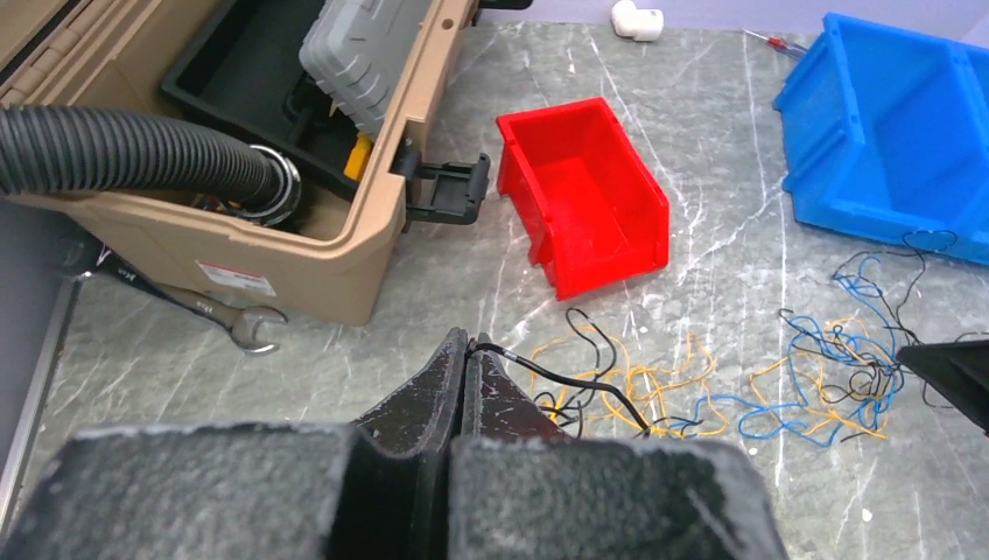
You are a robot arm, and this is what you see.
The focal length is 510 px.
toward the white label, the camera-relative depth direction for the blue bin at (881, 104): closer
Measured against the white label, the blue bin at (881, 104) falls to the right in the image.
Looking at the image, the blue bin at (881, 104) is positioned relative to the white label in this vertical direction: up.
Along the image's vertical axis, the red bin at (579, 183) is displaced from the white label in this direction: up.
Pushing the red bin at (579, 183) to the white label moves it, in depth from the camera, closer
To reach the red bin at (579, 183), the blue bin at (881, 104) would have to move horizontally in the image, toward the left.
